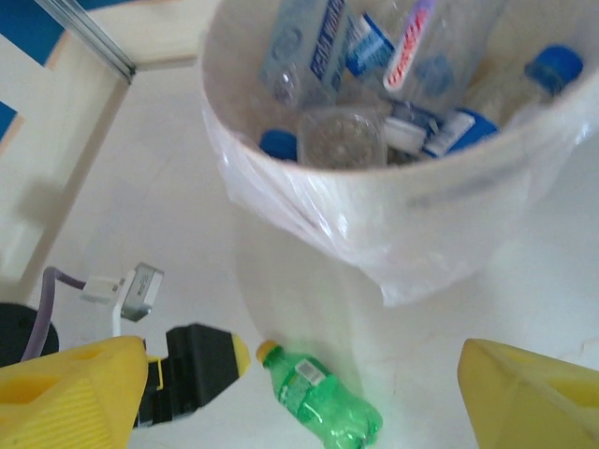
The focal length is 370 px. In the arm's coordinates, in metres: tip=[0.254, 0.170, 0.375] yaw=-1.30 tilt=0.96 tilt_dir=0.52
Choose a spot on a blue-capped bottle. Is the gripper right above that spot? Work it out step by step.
Blue-capped bottle: at (498, 97)
Where the gripper would land: (411, 390)
Gap right in the picture ≈ 0.097 m
Gap up in the picture ≈ 0.178 m
Picture right, in the arm's axes = (cos(yaw), sin(yaw)) = (cos(-1.30), sin(-1.30)) = (0.267, -0.964)
Picture up, in the arm's axes = (-sin(yaw), cos(yaw)) = (0.964, 0.267)
Move = gap right · picture right + gap up · picture up = 0.097 · (0.267, -0.964) + 0.178 · (0.964, 0.267) = (0.197, -0.046) m
Target = tip + move = (0.254, 0.170) + (0.197, -0.046) = (0.451, 0.124) m
Length of the move = √(0.197² + (-0.046)²) = 0.202 m
Lined up (within 0.02 m)? 0.202 ≥ 0.02, so no
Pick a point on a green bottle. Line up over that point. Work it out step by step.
Green bottle: at (346, 423)
Where the gripper would land: (411, 390)
Gap right in the picture ≈ -0.060 m
Gap up in the picture ≈ -0.031 m
Picture right, in the arm's axes = (cos(yaw), sin(yaw)) = (cos(-1.30), sin(-1.30)) = (0.267, -0.964)
Picture up, in the arm's axes = (-sin(yaw), cos(yaw)) = (0.964, 0.267)
Move = gap right · picture right + gap up · picture up = -0.060 · (0.267, -0.964) + (-0.031) · (0.964, 0.267) = (-0.046, 0.050) m
Target = tip + move = (0.254, 0.170) + (-0.046, 0.050) = (0.208, 0.220) m
Length of the move = √((-0.046)² + 0.050²) = 0.068 m
Lined up before moving (within 0.02 m)? 0.068 ≥ 0.02, so no
